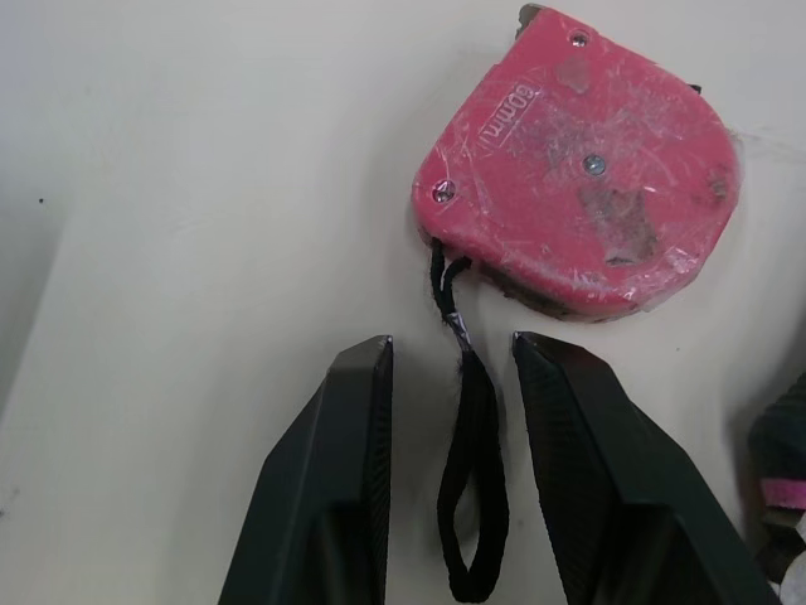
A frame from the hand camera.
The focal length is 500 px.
- the red tape measure near (581, 175) width across (inches): 2.3
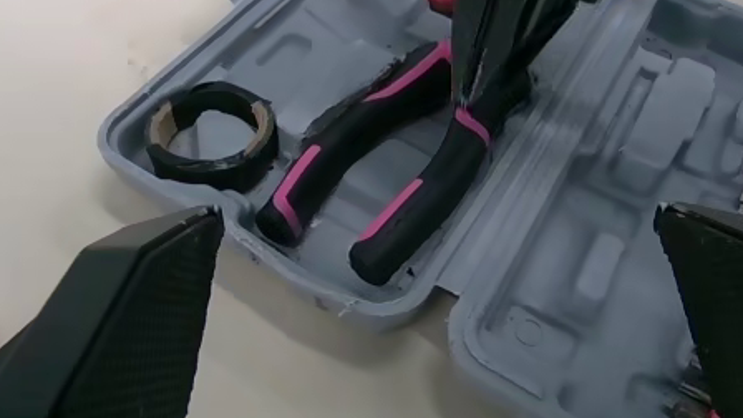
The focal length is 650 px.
- the black tape roll near (203, 160) width across (inches): 1.7
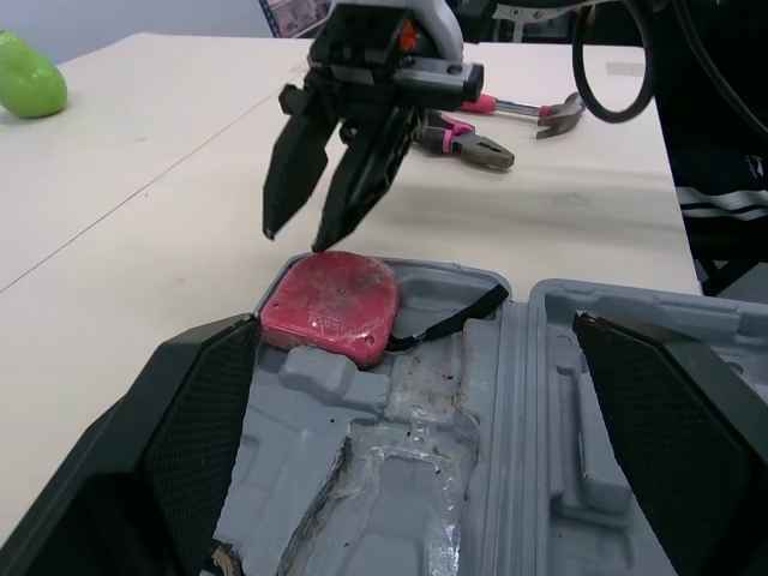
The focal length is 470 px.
- the flat red tape measure near (330, 303) width across (inches): 2.4
